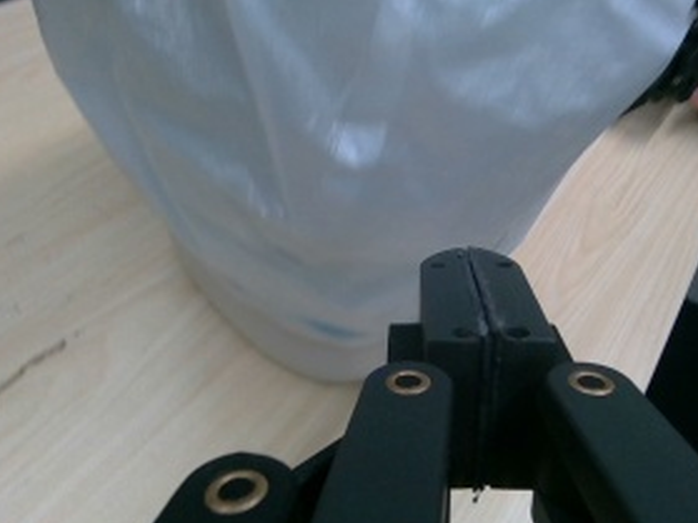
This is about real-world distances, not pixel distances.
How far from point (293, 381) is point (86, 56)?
0.567ft

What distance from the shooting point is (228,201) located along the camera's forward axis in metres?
0.157

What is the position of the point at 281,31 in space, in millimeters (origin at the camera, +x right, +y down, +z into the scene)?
(-13, -46, 111)

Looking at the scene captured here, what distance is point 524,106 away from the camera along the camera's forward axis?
0.120 metres

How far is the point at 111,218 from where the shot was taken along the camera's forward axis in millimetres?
355

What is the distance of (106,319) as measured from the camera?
0.308 meters

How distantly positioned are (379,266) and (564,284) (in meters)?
0.212

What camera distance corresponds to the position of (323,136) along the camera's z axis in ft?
0.398

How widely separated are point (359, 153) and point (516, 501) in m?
0.201

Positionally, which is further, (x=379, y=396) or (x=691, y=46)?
(x=691, y=46)

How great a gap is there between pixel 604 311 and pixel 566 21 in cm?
24.9

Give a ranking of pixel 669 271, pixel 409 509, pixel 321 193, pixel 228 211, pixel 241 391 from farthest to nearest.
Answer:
1. pixel 669 271
2. pixel 241 391
3. pixel 228 211
4. pixel 321 193
5. pixel 409 509

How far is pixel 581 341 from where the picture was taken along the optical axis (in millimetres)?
306

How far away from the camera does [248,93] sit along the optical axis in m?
0.127

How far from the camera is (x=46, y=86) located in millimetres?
442

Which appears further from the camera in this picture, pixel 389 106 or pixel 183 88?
pixel 183 88

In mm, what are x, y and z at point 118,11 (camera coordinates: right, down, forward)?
(-55, -61, 139)

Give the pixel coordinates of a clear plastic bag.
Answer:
[364, 118]
